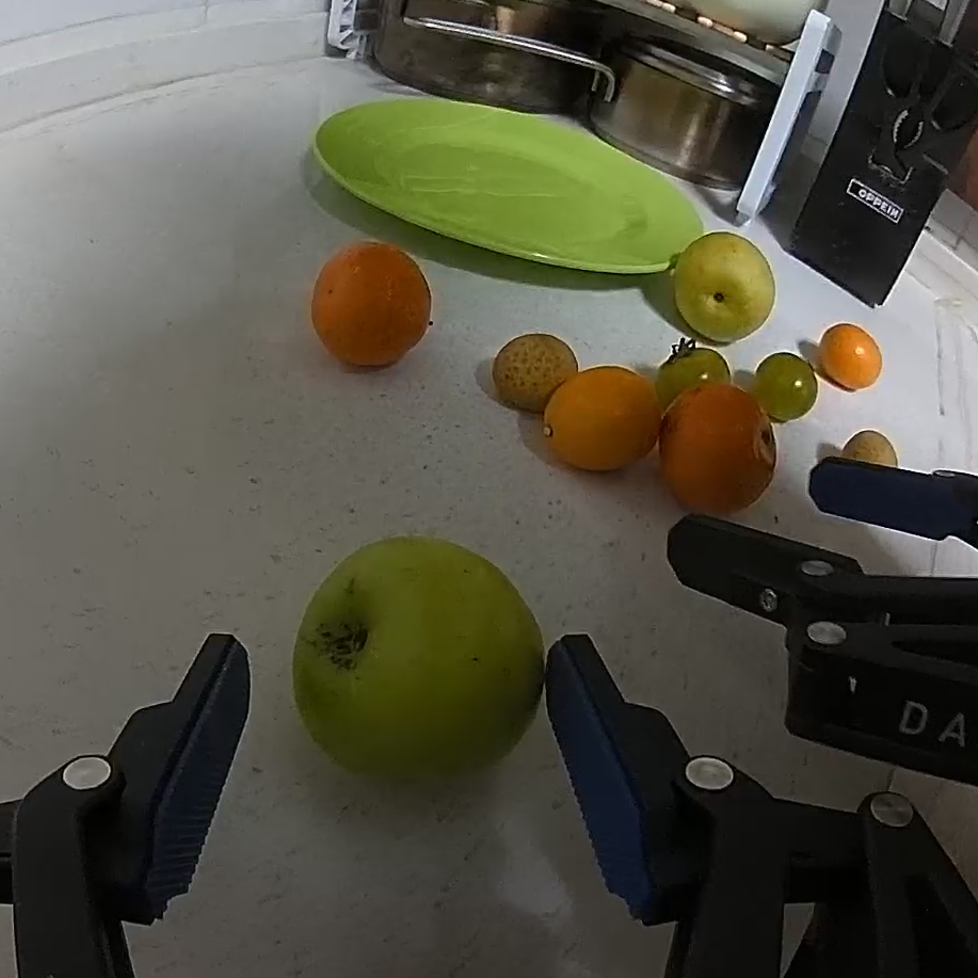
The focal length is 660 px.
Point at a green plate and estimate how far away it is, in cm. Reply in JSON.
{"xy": [490, 176], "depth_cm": 35.5}
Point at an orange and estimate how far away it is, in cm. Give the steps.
Pixel: (371, 297)
Edge pixels: (370, 242), (370, 366)
Apparent size = 366 - 242 = 124 px
True size ≈ 4.1 cm
Distance from the camera = focal length × true size / apparent size = 660 × 4.1 / 124 = 21.8 cm
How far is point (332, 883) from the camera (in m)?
0.118
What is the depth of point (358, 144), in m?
0.336
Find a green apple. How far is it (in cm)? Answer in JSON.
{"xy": [418, 662], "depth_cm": 10.3}
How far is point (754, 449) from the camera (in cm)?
17.9
